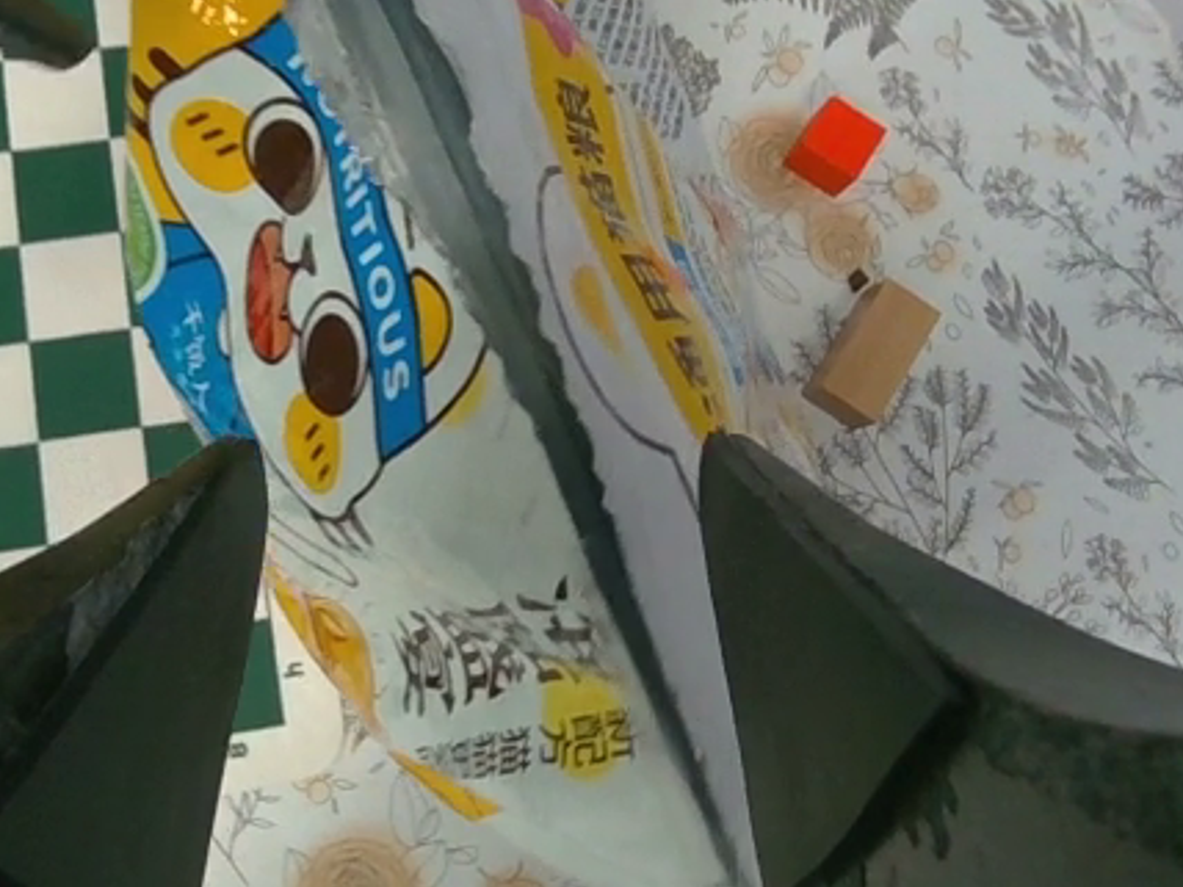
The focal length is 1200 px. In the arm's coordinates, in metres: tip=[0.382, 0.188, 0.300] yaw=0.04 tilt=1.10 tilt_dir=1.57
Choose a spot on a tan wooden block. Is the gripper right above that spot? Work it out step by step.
Tan wooden block: at (872, 349)
Spot straight below the gripper: (451, 507)
Gap right in the picture: about 0.163 m
Gap up in the picture: about 0.069 m
Picture right, in the arm's axes = (cos(yaw), sin(yaw)) = (cos(0.04), sin(0.04)) = (0.999, 0.040)
Picture up, in the arm's axes = (-sin(yaw), cos(yaw)) = (-0.040, 0.999)
Move = gap right * picture right + gap up * picture up = 0.163 * (0.999, 0.040) + 0.069 * (-0.040, 0.999) = (0.160, 0.075) m
New position = tip + move = (0.382, 0.188) + (0.160, 0.075) = (0.542, 0.263) m
Length of the move = sqrt(0.160^2 + 0.075^2) = 0.177 m
Lined up (within 0.02 m)? 0.177 >= 0.02, so no
